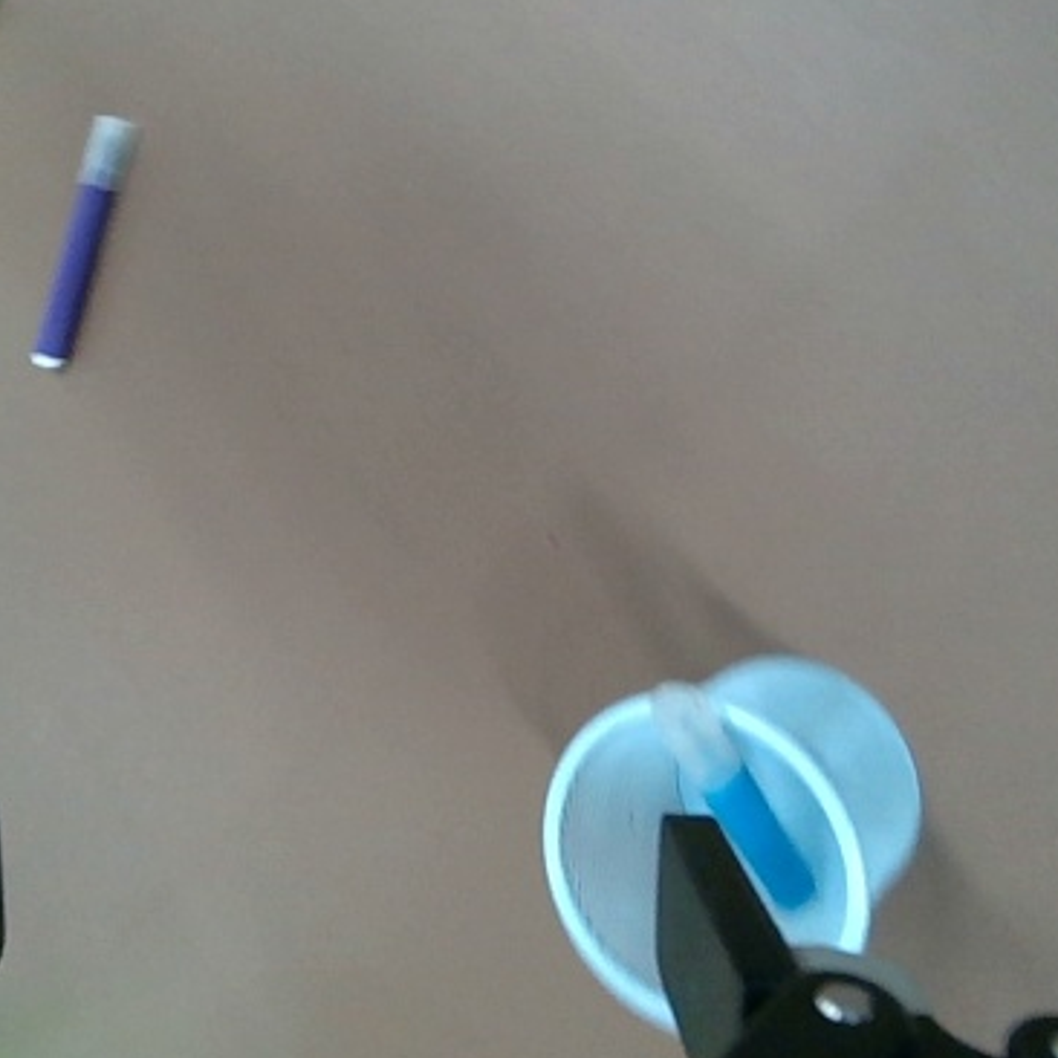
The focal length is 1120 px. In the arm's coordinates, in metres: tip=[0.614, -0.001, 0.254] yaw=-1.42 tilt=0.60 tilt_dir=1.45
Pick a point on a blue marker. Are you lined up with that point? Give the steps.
Blue marker: at (686, 718)
Where the gripper would land if it went straight down: (792, 627)
Gap right in the picture ~ -0.001 m
Gap up in the picture ~ -0.011 m
Picture right, in the arm's axes = (cos(yaw), sin(yaw)) = (cos(-1.42), sin(-1.42)) = (0.150, -0.989)
Picture up, in the arm's axes = (-sin(yaw), cos(yaw)) = (0.989, 0.150)
Move = gap right * picture right + gap up * picture up = -0.001 * (0.150, -0.989) + (-0.011) * (0.989, 0.150) = (-0.011, -0.001) m
Goal = tip + move = (0.614, -0.001) + (-0.011, -0.001) = (0.603, -0.002) m
Length of the move = sqrt((-0.011)**2 + (-0.001)**2) = 0.011 m
Lined up (within 0.02 m)? 0.011 < 0.02, so yes
